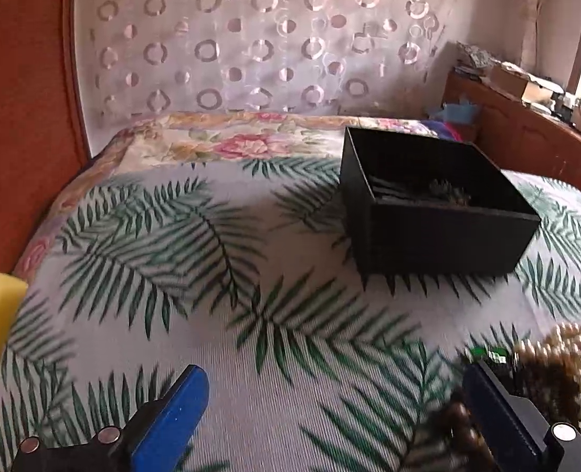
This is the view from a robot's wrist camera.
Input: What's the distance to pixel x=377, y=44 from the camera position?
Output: About 1738 millimeters.
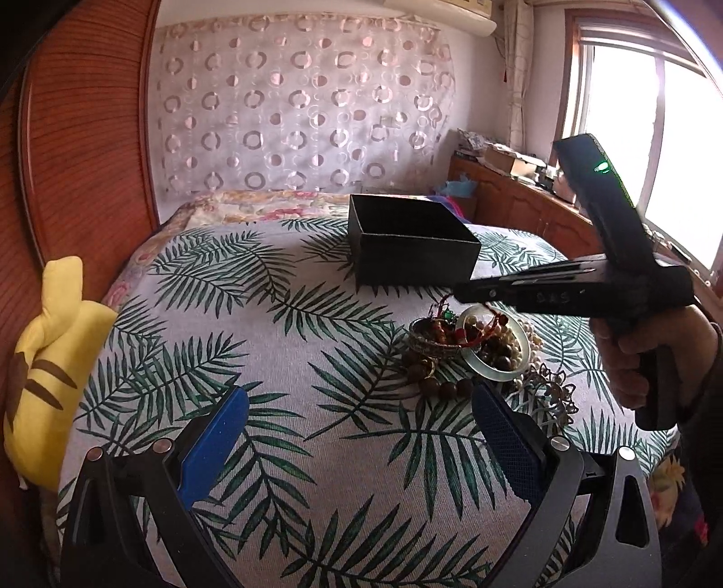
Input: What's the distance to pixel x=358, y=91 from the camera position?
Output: About 1566 millimeters.
